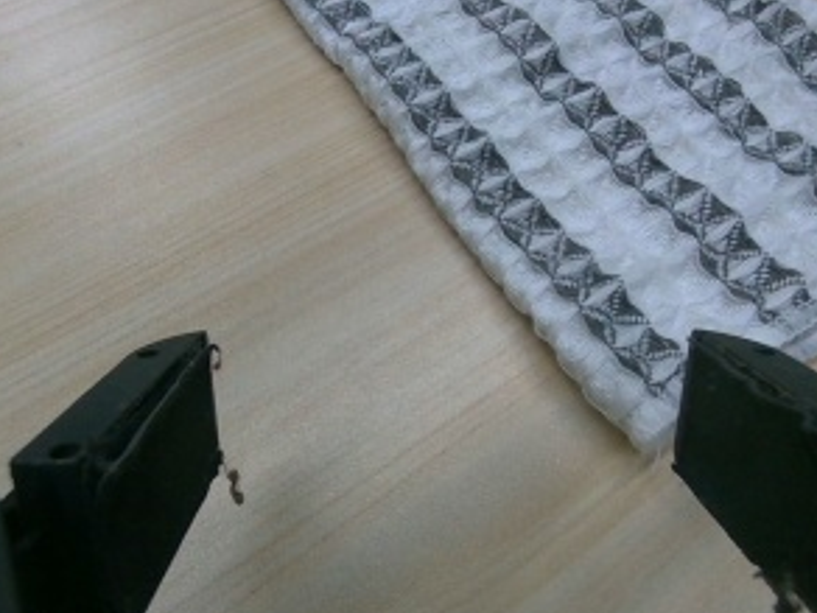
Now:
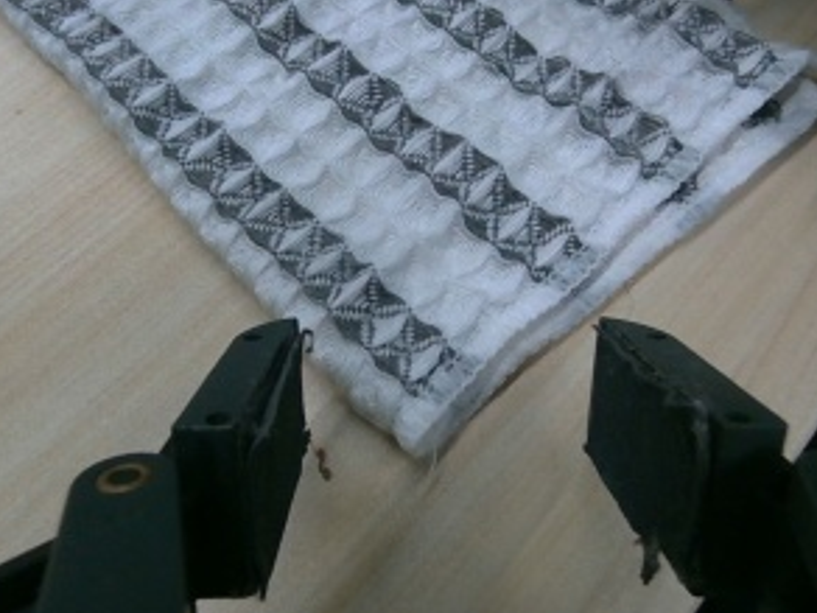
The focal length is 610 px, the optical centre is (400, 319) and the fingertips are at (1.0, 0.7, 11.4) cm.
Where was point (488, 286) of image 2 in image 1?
[719, 317]
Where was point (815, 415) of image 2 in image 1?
out of view
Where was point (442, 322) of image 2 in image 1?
[676, 339]
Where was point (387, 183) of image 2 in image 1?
[627, 211]
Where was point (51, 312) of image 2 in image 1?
[310, 262]
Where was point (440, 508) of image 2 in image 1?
[653, 504]
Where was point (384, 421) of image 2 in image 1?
[619, 413]
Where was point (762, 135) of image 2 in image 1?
out of view
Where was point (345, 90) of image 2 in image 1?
[596, 125]
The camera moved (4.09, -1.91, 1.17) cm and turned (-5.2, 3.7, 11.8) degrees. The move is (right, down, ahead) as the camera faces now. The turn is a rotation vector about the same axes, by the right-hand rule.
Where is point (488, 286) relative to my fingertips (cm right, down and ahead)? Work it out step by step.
Match in image 1: (719, 317)
Lens distortion: small
With the camera's turn undone = (719, 317) rotated by (5.2, -3.7, -11.8) degrees = (661, 203)
Parallax in x = 661 − 488 = 173 px
Pixels from centre = 661 − 400 = 261 px
Depth = (focal length × move right − pixels from centre × move ahead) ÷ parallax = (610 × 4.09 − 261 × 1.17) ÷ 173 = (2494.9 − 305.37) ÷ 173 = 2189.53 ÷ 173 = 12.7 cm
Right of the camera = (x − centre x) × depth ÷ focal length = (488 − 400) × 12.7 ÷ 610 = 1.8 cm
Down from the camera = (y − centre y) × depth ÷ focal length = (286 − 319) × 12.7 ÷ 610 = -0.7 cm
Offset = (right, down, depth) − fingertips = (1.8, -0.7, 12.7) − (1.0, 0.7, 11.4) = (0.8, -1.4, 1.3) cm
Between the fingers? no
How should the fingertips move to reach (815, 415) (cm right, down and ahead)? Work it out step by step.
Match in image 1: out of view, so can't triangulate
Depth by eye ≈ 11.7 cm
Right of the camera ≈ 8.1 cm
Down from the camera ≈ 1.9 cm
Offset = (right, down, depth) − fingertips = (8.1, 1.9, 11.7) − (1.0, 0.7, 11.4) = (7.1, 1.2, 0.3) cm
Between the fingers? no
